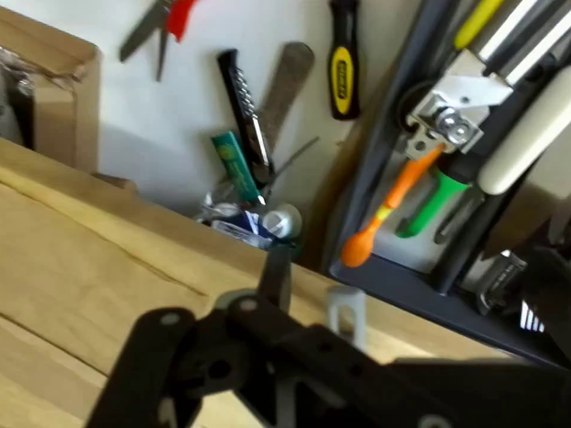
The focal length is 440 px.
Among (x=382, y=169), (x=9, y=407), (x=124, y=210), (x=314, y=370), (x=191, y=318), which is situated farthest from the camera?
(x=9, y=407)

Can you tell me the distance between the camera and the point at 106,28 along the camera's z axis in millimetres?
415

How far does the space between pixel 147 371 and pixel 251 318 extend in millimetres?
28

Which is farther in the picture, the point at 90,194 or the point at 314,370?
the point at 90,194

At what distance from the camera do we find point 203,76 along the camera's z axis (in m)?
0.405

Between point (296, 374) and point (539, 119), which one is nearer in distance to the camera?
point (296, 374)

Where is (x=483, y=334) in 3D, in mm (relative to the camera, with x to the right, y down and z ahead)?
(179, 109, 379)

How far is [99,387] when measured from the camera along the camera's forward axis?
341 millimetres

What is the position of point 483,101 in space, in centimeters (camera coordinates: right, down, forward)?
(13.8, -7.9, 29.3)

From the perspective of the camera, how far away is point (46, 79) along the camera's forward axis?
400 millimetres

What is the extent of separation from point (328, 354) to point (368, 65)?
0.999ft

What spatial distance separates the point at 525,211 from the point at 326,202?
0.578 feet

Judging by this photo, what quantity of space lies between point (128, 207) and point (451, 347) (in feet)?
0.641

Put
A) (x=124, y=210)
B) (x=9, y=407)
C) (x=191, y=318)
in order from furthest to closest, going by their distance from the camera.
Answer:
(x=9, y=407), (x=124, y=210), (x=191, y=318)

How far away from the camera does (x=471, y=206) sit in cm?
36.5

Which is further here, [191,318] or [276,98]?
[276,98]

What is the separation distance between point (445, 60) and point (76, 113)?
0.332m

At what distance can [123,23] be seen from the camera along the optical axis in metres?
0.407

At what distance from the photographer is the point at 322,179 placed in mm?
417

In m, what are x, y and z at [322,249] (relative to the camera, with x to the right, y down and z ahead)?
(0.037, 0.035, 0.428)

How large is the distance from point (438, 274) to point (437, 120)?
0.564 ft

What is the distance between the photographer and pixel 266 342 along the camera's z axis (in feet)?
0.323

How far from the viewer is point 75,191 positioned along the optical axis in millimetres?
256
